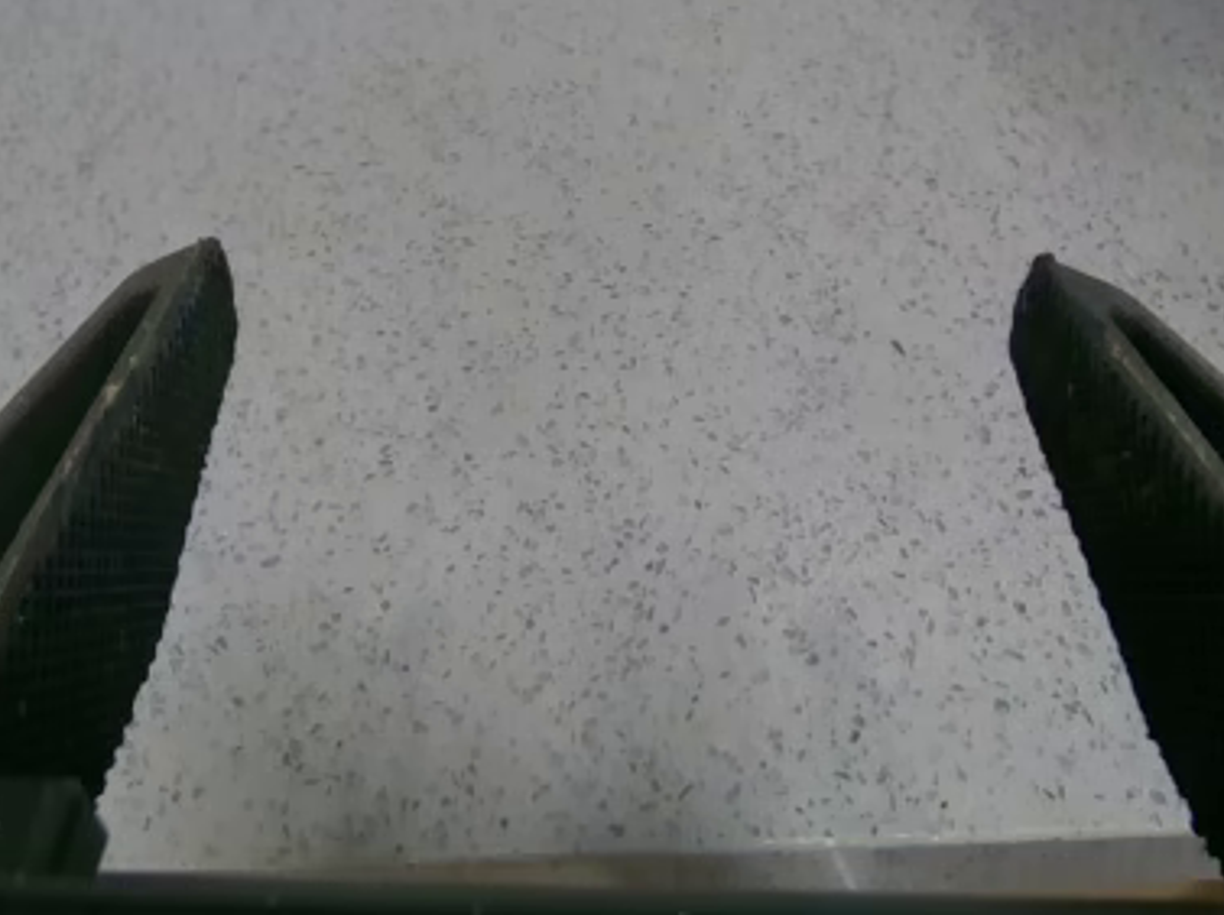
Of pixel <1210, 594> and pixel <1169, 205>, pixel <1210, 594> is higher.
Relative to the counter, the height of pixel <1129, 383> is 0.19 m.
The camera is 0.26 m above the counter.
